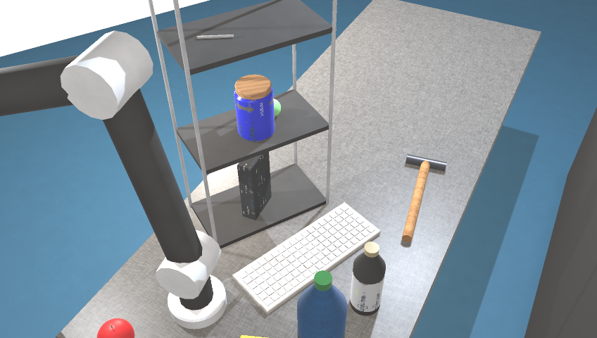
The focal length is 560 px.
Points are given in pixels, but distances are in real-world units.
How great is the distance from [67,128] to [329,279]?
2193 millimetres

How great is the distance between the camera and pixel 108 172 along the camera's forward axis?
2.509 m

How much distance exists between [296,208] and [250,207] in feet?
0.419

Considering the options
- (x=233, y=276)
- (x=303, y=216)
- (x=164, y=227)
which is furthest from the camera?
(x=303, y=216)

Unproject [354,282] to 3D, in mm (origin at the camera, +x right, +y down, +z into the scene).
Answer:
(117, 237, 1183)

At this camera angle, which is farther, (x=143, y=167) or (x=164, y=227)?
(x=164, y=227)

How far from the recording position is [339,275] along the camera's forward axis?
1316 millimetres

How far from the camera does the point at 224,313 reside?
4.082 feet

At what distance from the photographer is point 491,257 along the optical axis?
2.144m

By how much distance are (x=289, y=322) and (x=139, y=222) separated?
4.070 feet

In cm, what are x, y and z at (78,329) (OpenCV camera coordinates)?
(-47.4, 34.5, 121.8)

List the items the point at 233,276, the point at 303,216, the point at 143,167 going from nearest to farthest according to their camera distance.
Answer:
the point at 143,167, the point at 233,276, the point at 303,216

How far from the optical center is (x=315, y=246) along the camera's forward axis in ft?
4.460

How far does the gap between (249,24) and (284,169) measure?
51.5 cm

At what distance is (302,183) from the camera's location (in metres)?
1.527

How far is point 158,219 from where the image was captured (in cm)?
102.8

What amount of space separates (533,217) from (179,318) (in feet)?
5.359

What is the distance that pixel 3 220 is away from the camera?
7.565 ft

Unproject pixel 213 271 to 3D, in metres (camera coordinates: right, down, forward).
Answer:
(-0.199, 0.241, 1.328)

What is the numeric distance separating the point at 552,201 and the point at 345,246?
4.527ft

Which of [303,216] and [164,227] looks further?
[303,216]

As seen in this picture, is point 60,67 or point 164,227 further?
point 164,227

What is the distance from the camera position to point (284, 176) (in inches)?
60.93
